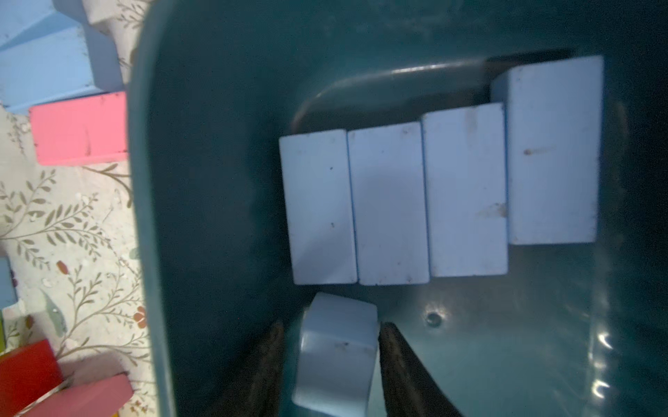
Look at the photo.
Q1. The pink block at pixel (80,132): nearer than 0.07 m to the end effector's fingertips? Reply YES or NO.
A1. NO

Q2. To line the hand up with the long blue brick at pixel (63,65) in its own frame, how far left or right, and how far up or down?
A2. left: 13.4 cm, up: 9.4 cm

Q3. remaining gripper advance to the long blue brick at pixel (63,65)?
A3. 6.8 cm

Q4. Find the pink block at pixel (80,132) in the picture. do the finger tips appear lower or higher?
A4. lower

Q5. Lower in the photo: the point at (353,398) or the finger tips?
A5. the point at (353,398)

